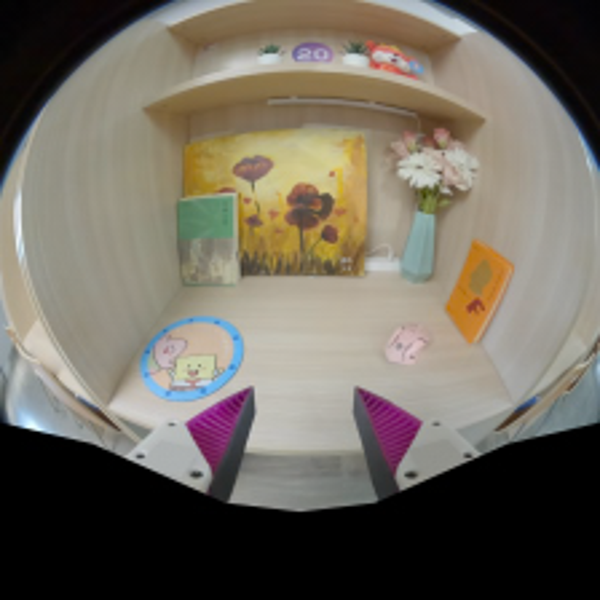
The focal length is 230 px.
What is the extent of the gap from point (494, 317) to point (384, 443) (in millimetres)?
456

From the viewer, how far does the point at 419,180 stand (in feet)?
1.382

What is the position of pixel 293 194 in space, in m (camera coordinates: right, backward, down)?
(-0.018, -0.548, -0.264)

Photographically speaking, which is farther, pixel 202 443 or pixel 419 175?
pixel 419 175

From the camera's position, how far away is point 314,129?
0.475 meters

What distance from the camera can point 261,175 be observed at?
0.532 m

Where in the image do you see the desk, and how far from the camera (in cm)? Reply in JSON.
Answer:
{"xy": [309, 362], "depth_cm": 38.9}

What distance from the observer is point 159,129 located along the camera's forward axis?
1.175ft

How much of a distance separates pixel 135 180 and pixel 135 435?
0.529 metres

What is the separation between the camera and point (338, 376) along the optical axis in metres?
0.364

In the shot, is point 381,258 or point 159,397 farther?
point 381,258

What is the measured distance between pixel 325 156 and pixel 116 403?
70.2cm

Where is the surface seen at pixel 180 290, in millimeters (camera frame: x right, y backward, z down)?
(-333, -592, -24)

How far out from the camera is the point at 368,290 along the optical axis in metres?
0.575

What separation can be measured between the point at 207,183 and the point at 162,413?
0.556m

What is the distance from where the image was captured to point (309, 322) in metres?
0.478

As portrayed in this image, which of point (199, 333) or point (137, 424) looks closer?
point (137, 424)

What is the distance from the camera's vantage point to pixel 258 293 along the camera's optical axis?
57.4 cm
